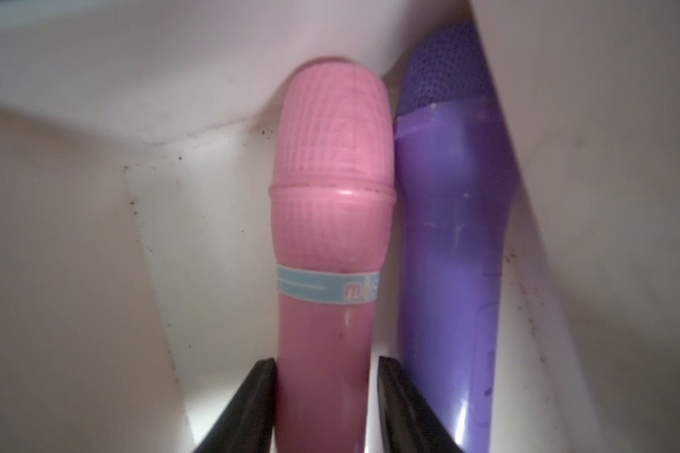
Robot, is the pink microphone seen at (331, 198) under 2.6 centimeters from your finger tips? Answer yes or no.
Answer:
no
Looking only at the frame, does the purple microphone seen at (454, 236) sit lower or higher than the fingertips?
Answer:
higher
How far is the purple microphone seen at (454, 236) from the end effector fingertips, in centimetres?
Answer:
6.4 centimeters
